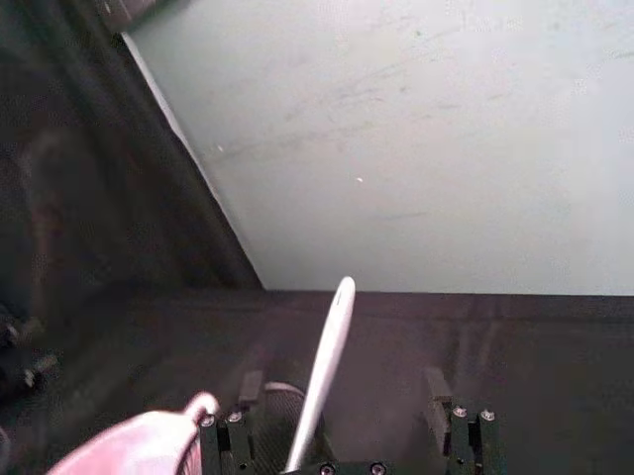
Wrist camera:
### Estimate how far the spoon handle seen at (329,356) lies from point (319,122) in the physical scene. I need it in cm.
62.3

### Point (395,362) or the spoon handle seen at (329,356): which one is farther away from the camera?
point (395,362)

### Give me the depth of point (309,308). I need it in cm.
50.0

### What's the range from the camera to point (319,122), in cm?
74.8

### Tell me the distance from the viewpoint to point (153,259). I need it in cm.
97.7

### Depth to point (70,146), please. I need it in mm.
853

